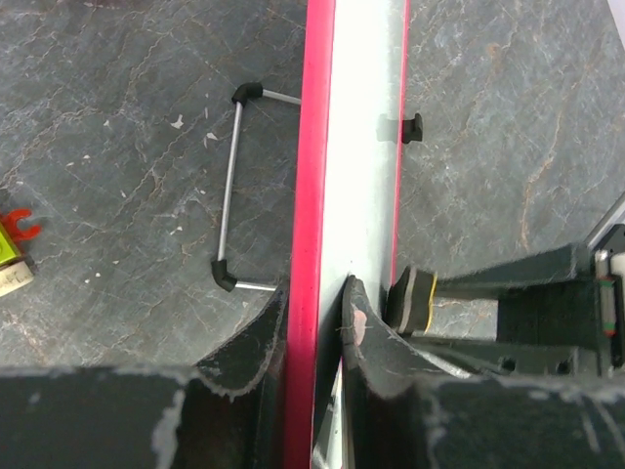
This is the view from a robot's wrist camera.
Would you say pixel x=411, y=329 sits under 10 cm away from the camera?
no
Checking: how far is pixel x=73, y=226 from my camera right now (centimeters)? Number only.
27.2
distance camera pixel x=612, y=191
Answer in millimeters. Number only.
559
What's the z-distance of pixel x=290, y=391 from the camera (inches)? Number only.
3.7
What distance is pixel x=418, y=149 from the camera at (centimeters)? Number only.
40.3
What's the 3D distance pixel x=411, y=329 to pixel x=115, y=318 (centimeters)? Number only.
19.4
